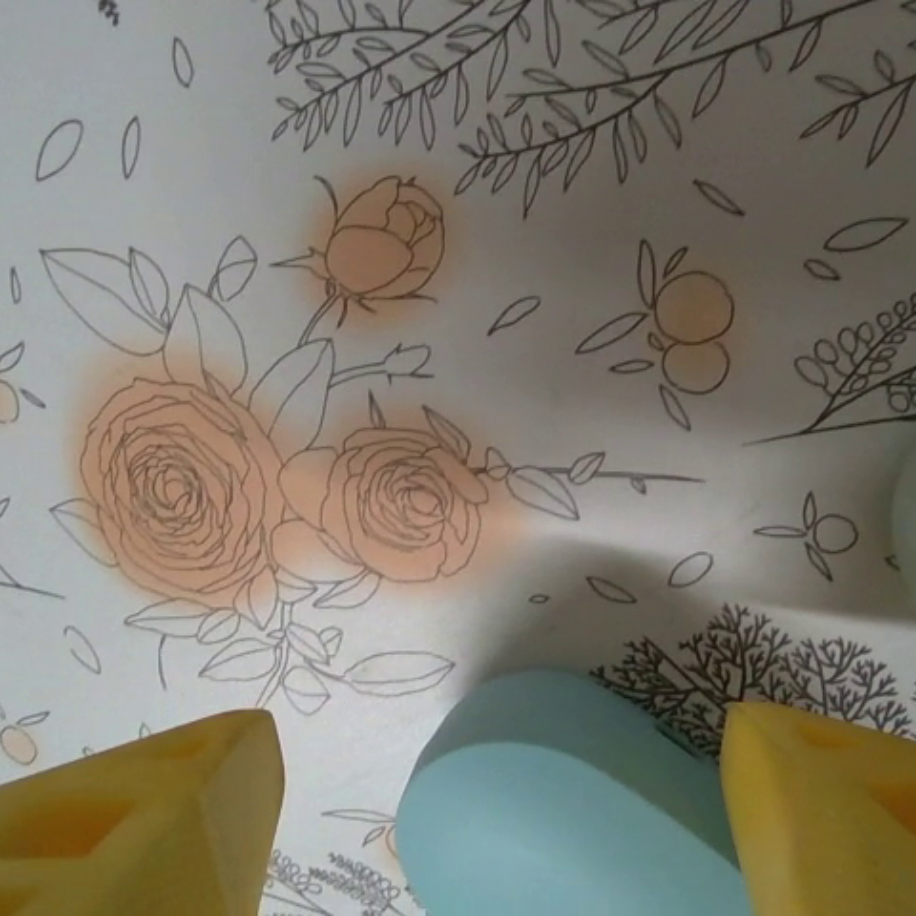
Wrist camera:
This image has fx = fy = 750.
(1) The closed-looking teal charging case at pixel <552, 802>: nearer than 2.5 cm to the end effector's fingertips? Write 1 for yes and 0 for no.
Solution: 1
